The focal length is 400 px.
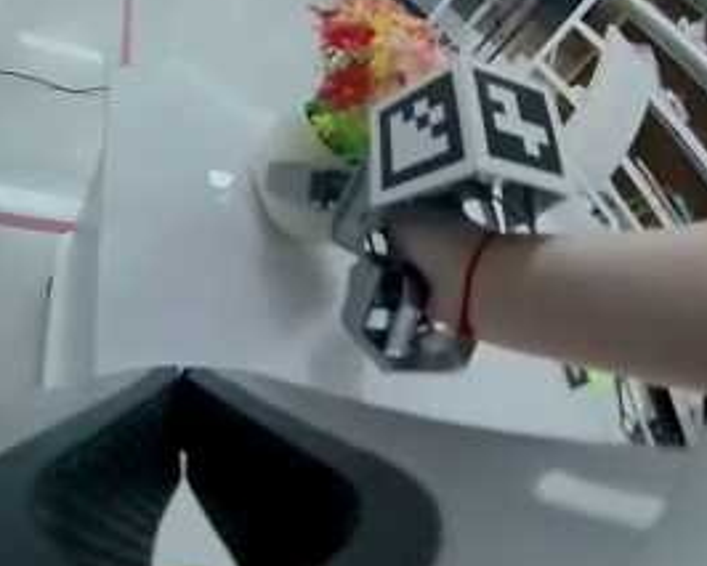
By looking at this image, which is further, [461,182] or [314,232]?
[314,232]

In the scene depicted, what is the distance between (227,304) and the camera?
0.918ft

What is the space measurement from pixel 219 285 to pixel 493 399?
0.32 metres

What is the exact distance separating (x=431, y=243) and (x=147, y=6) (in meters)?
1.51

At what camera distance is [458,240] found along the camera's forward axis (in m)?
0.22

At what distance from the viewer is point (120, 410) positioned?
0.07m

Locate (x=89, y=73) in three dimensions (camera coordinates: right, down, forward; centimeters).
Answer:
(-66.5, -54.4, 79.0)

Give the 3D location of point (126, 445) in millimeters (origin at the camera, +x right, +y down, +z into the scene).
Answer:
(-42, 36, 73)

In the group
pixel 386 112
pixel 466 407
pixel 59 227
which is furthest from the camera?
pixel 59 227

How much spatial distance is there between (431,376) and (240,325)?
20.0cm

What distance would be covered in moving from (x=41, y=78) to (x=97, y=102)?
163 mm

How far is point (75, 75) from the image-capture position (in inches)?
29.61

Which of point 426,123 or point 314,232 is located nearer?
point 426,123

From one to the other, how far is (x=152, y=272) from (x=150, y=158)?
106 millimetres

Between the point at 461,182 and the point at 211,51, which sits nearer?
the point at 461,182

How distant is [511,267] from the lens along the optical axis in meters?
0.20

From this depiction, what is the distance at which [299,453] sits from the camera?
0.256 ft

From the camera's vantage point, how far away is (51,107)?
0.67 meters

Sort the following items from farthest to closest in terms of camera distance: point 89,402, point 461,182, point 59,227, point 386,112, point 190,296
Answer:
point 59,227, point 190,296, point 386,112, point 461,182, point 89,402

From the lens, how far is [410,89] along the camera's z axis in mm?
212

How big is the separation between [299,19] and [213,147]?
206.3cm

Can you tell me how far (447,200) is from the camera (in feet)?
0.76

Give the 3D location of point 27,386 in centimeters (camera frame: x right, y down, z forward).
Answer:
(-45.4, 18.9, 47.5)
